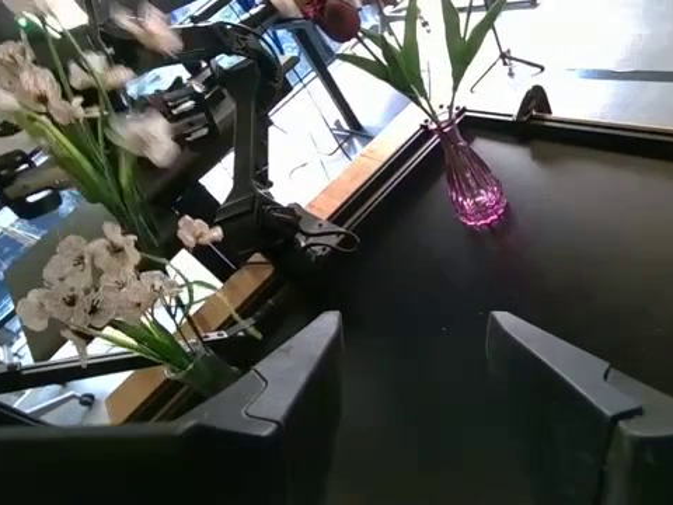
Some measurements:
* **pixel [624, 254] depth estimate:** 44.2cm
* **spatial distance pixel [264, 212] to pixel [255, 98]:** 16.7cm
* **pixel [488, 63] camera distance:** 265.9cm
* **Euclidean distance pixel [635, 218] to pixel [167, 481]:** 54.5cm
* **depth at pixel [255, 98]:** 66.0cm
* **pixel [167, 481] camera depth:** 3.7cm
* **pixel [264, 212] camera depth:** 63.0cm
